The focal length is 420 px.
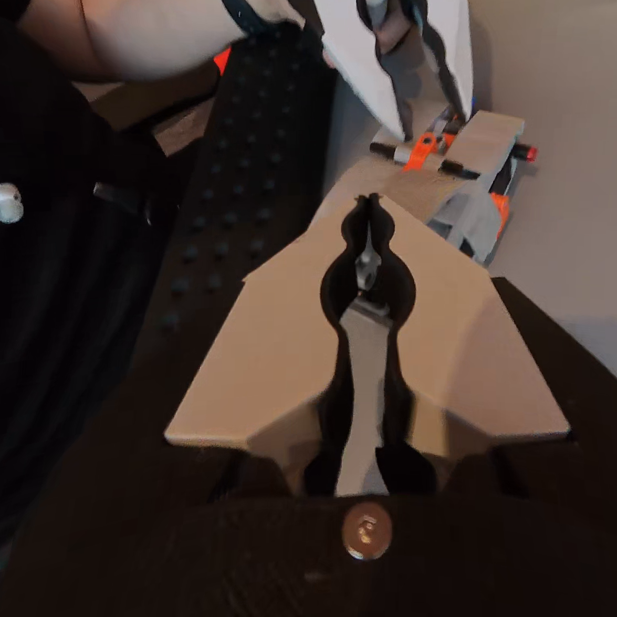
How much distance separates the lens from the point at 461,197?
168 mm

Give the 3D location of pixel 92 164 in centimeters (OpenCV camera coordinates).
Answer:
(-14.1, -10.2, 30.0)

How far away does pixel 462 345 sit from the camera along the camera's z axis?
78 millimetres

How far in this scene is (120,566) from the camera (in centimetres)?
5.7

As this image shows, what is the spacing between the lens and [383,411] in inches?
8.41

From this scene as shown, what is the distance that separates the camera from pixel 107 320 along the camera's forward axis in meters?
0.294

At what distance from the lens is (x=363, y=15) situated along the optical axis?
0.190 m

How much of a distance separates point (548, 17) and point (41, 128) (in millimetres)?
343

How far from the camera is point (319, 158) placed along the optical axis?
273 millimetres

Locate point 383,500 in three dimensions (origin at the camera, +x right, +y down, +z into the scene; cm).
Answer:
(1.0, 2.3, 5.7)

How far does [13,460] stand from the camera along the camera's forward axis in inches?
11.49

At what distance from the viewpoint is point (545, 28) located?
0.782ft

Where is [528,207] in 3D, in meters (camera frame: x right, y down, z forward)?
(0.123, -0.056, 0.210)
